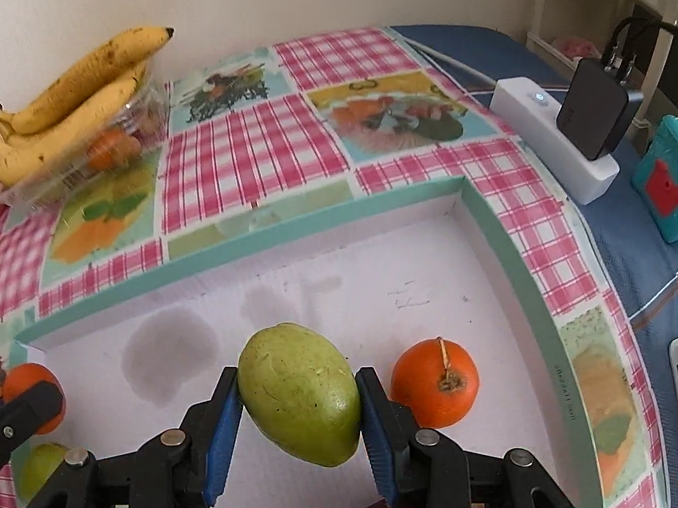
Looking at this photo, what's the depth of the white power strip located at (520, 100)?
17.1 cm
Looking at this photo, what's the depth of the green fruit located at (295, 381)?
9.5 cm
the green fruit located at (295, 381) how wide
3.5 cm
How far does the white power strip located at (520, 100) sit from the green fruit located at (295, 381)?
25.2 cm
